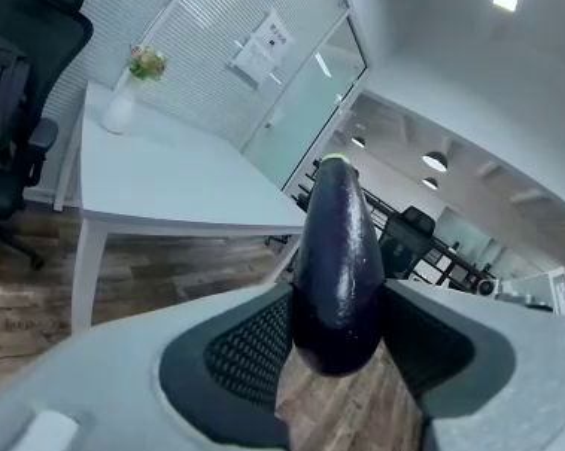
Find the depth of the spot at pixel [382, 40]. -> 193 centimeters
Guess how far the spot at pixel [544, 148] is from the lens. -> 130 centimeters
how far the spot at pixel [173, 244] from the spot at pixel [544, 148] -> 381 centimeters
